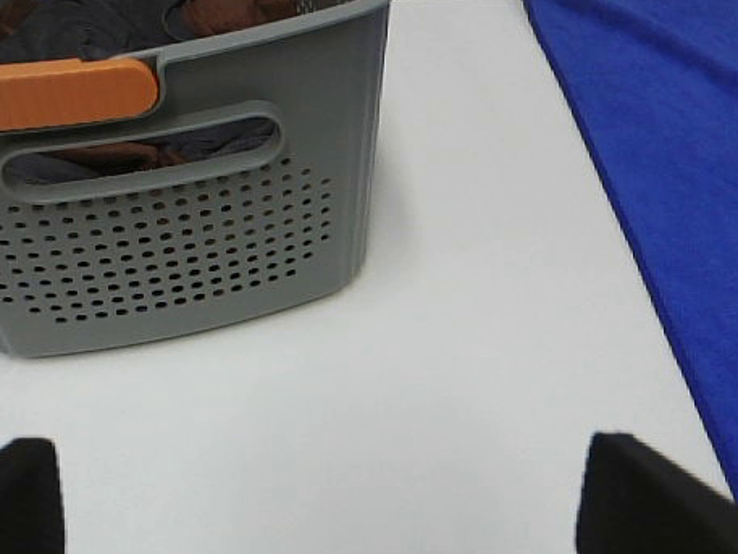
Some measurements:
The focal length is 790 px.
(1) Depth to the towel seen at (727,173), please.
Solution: 22 in
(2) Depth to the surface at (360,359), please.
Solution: 18 in
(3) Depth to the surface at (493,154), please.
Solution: 22 in
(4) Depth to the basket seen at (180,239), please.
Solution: 15 in
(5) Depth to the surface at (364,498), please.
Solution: 15 in
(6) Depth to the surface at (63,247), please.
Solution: 15 in
